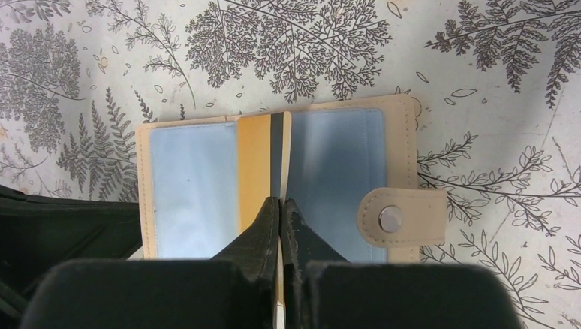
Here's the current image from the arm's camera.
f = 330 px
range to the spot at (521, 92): 12.9 cm
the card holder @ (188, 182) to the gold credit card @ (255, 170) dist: 4.6 cm
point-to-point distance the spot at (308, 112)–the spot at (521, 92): 8.7 cm
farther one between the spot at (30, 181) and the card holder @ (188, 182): the spot at (30, 181)
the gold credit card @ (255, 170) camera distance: 16.1 cm
